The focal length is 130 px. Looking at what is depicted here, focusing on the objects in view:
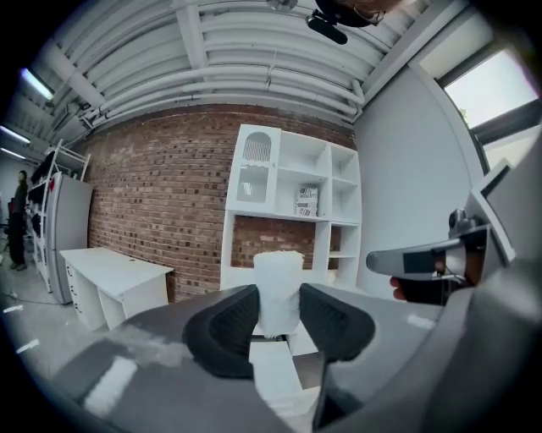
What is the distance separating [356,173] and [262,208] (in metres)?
0.820

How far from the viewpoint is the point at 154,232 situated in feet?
3.011

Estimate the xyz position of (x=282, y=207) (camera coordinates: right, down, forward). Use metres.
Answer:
(0.076, -0.080, 1.011)

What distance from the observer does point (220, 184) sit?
3.396 ft

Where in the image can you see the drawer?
(275, 375)

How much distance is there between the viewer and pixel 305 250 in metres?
1.095

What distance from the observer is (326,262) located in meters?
0.812

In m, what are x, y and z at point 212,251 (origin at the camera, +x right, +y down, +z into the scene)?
(-0.506, 0.285, 0.986)

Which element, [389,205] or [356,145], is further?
[356,145]

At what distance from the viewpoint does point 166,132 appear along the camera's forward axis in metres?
0.988

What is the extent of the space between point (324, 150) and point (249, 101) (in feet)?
3.313

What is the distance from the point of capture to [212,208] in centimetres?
101.4

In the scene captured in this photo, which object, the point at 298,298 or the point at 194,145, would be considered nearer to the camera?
the point at 298,298

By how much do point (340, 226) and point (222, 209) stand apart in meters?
1.050

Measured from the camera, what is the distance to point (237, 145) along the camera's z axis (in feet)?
2.512

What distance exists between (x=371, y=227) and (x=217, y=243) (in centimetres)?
143.1

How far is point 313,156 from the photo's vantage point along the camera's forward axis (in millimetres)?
1067

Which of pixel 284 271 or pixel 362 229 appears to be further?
pixel 362 229
